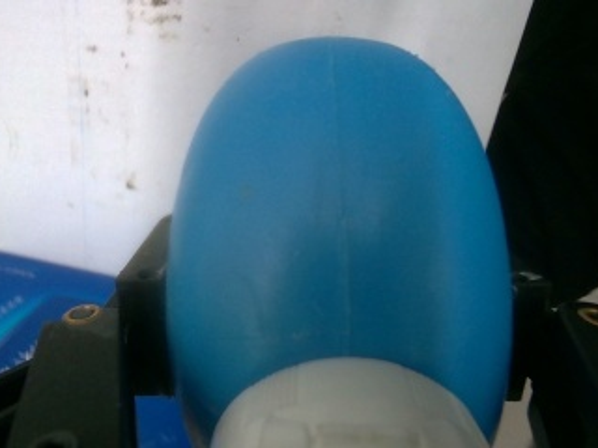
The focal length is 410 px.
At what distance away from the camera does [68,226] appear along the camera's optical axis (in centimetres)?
33.2

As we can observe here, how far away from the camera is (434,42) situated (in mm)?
271

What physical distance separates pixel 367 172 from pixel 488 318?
31 millimetres

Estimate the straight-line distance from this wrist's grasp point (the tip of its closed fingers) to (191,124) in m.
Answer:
0.217

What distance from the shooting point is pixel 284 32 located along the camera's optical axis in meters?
0.273

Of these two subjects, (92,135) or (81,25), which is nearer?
(81,25)

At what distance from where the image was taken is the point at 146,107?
295 mm

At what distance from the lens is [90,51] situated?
0.930 feet

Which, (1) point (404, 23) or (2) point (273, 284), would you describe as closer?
(2) point (273, 284)

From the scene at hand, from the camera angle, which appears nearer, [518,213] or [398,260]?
[398,260]

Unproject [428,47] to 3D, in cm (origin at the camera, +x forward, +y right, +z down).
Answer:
(27.2, 8.5, -11.6)

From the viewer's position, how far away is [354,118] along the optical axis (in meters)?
0.070

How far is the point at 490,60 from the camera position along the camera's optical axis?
0.273 metres

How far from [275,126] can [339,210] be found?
0.019 metres

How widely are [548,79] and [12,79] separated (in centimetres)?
44.5

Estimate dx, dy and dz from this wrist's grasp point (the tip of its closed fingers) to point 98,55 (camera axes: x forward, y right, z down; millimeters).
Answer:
(170, -148, -131)

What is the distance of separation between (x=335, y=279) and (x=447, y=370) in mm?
22

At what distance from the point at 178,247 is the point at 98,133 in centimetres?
27.8

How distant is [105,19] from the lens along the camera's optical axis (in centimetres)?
27.6

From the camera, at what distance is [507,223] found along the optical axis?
1.319 ft

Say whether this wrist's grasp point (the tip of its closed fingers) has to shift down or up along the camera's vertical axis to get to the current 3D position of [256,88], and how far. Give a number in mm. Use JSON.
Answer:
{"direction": "up", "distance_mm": 33}

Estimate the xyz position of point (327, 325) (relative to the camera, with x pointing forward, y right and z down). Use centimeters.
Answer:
(6.4, 0.4, 1.6)

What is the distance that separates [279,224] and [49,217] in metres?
0.337

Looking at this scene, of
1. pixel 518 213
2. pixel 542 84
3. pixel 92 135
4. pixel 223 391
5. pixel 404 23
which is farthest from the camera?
pixel 518 213

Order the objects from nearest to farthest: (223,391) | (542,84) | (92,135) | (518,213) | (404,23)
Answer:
1. (223,391)
2. (404,23)
3. (92,135)
4. (542,84)
5. (518,213)

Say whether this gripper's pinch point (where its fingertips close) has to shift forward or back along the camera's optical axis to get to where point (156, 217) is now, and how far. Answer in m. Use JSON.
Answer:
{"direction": "forward", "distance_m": 0.210}

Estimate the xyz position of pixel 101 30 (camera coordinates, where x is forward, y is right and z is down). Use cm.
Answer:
(27.9, -14.0, -13.8)
